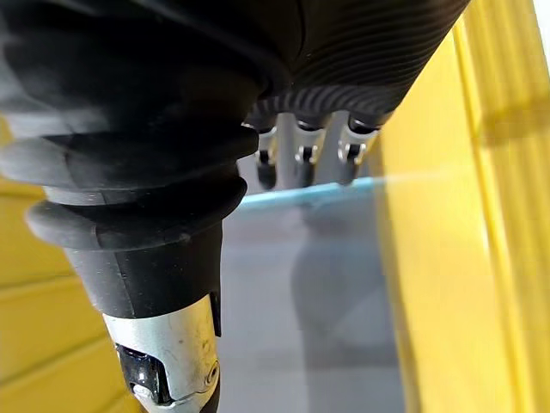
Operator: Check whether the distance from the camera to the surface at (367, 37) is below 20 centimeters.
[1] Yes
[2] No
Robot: 1
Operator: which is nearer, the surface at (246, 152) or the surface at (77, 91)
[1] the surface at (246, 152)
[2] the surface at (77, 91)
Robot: 2
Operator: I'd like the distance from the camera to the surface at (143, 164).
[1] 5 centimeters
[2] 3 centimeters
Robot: 1
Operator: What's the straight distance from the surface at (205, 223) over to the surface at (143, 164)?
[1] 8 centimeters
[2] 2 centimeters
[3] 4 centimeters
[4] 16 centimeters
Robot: 2
